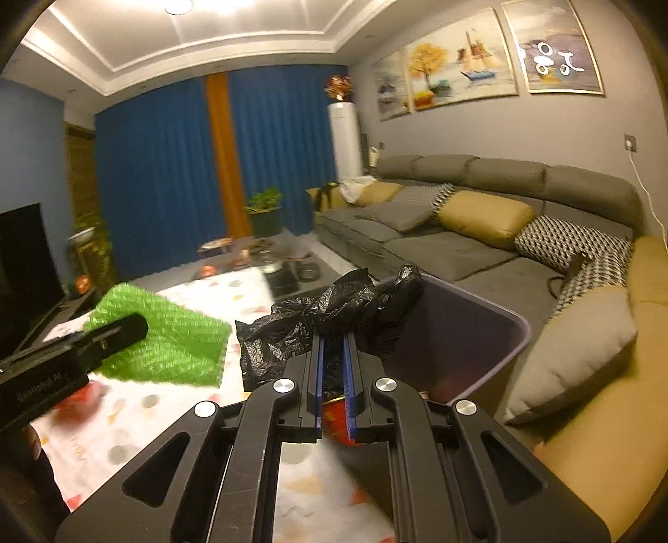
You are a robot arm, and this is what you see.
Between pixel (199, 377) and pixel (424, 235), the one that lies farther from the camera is pixel (424, 235).
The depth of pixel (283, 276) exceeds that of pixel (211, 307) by 22.0 inches.
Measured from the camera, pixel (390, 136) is 105.6 inches away.
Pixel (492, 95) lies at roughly 51.1 inches from the camera.
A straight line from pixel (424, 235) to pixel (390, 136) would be 68.7 inches long.
